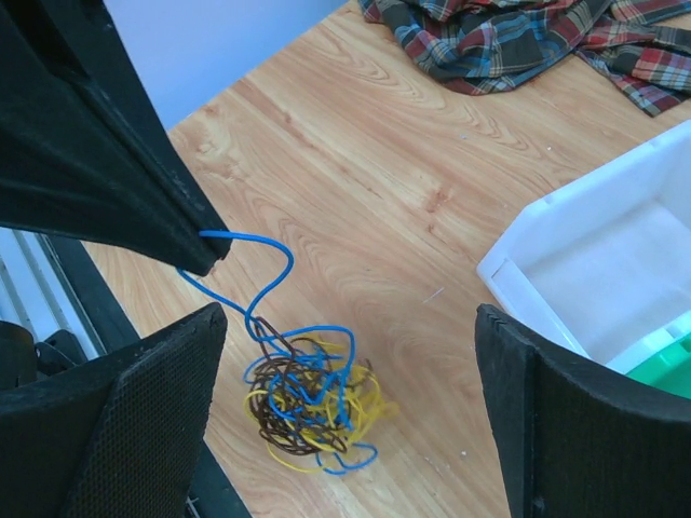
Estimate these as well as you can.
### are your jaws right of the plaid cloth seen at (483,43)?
no

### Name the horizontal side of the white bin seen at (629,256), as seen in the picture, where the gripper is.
left

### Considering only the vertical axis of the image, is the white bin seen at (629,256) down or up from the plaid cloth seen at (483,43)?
down

